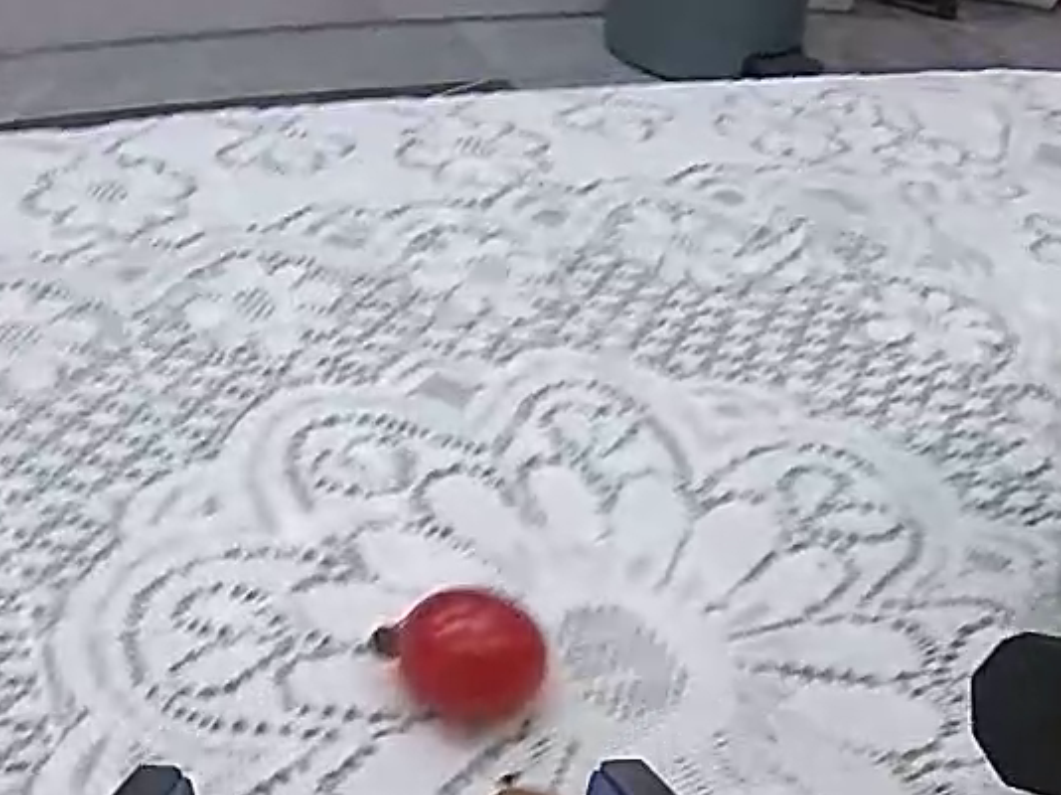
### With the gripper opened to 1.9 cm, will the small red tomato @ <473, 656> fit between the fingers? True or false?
false

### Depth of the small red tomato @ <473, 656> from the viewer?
311 mm

